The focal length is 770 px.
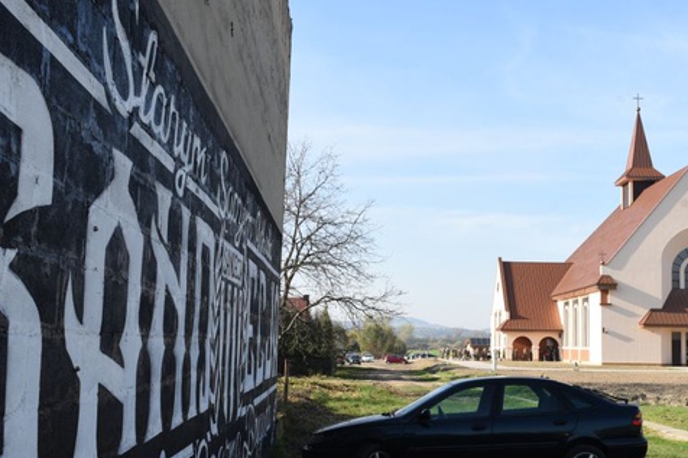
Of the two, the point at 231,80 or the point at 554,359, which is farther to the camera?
the point at 554,359

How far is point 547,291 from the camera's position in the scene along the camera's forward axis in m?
67.2

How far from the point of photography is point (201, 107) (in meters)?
5.71

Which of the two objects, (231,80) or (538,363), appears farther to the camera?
(538,363)

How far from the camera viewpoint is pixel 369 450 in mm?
9398

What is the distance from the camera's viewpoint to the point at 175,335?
4787 millimetres

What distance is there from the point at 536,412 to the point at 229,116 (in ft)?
17.8

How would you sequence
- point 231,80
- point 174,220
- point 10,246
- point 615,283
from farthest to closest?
point 615,283 → point 231,80 → point 174,220 → point 10,246

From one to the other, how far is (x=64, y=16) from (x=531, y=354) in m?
65.8

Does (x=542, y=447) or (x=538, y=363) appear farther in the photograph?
(x=538, y=363)

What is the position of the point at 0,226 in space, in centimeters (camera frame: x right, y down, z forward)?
(-104, -1, 240)

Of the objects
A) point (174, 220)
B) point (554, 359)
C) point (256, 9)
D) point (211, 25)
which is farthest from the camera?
point (554, 359)

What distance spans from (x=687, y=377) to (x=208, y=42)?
38495mm

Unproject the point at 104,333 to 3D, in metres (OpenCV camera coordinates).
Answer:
(-1.05, 0.46, 3.42)

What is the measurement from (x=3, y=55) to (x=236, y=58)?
18.0ft

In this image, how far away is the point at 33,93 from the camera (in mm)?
2651

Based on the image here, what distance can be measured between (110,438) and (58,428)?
2.25ft

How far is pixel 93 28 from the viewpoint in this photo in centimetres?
329

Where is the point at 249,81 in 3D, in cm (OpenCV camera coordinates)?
(-107, -168, 896)

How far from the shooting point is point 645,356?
5275cm

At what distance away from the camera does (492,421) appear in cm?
954

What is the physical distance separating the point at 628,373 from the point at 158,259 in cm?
4124

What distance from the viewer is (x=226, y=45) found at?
7.09 meters
